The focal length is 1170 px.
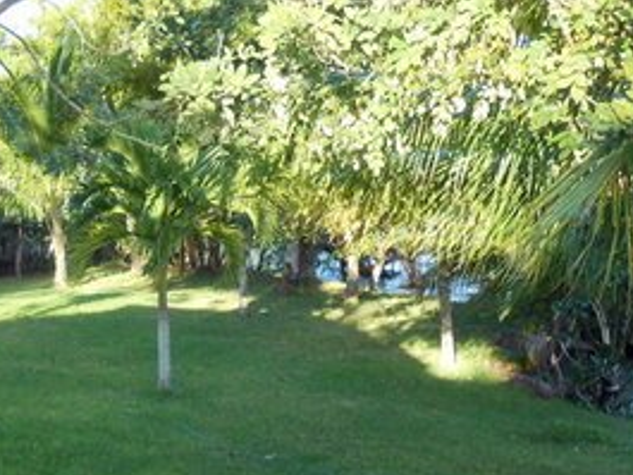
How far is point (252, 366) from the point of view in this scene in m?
16.3

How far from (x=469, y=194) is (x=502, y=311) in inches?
25.5

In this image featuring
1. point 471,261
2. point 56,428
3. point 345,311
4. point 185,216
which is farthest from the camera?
point 345,311

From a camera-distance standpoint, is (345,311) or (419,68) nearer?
(419,68)

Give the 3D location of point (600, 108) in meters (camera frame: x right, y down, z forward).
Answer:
(1.21, -0.54, 5.16)

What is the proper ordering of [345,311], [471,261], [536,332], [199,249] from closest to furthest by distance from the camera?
1. [471,261]
2. [536,332]
3. [345,311]
4. [199,249]

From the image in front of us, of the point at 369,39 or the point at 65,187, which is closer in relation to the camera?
the point at 369,39

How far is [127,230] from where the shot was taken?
14193mm

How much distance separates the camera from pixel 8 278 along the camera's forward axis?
3155cm

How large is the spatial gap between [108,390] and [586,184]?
9.79 meters

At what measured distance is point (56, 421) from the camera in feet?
38.8

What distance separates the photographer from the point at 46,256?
33086mm

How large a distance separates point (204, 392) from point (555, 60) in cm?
941

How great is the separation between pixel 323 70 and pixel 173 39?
720cm

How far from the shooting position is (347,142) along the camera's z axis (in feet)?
19.0

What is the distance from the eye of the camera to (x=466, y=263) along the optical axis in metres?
7.21

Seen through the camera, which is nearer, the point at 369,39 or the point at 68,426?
the point at 369,39

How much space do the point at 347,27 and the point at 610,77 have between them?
1279 mm

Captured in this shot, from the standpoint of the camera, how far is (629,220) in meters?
5.29

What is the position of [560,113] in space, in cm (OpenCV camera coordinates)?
(106, -54, 529)

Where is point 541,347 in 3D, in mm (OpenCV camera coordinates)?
(3226, 1597, 17073)

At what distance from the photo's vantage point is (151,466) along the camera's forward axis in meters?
10.2

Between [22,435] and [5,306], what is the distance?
41.0 feet
